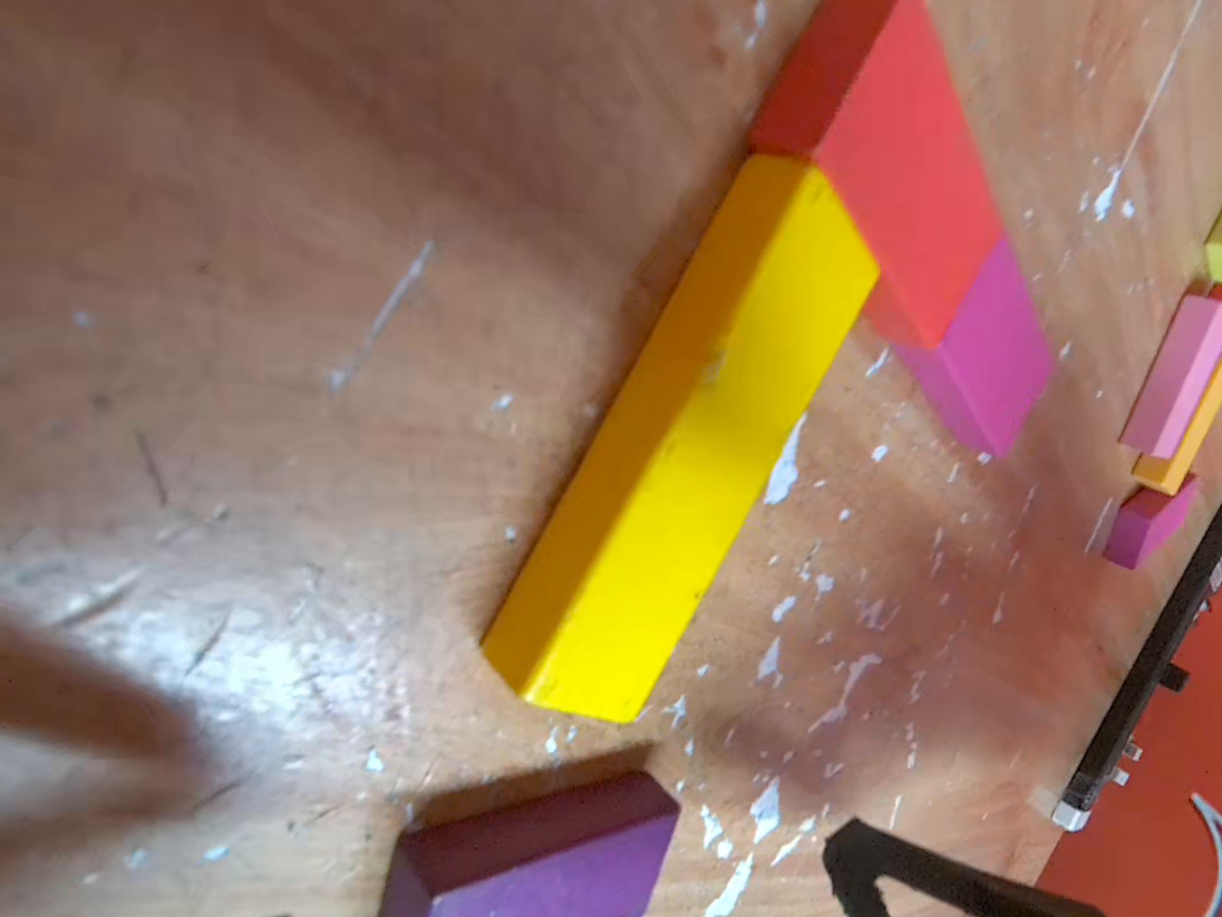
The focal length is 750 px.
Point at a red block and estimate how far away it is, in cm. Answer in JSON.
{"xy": [862, 109], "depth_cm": 11.5}
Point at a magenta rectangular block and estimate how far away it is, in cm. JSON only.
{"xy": [513, 885], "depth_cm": 13.2}
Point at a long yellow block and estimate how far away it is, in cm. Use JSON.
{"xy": [1160, 476], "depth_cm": 34.4}
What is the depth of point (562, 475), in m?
0.122
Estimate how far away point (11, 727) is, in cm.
8.3
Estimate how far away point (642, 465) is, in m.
0.117
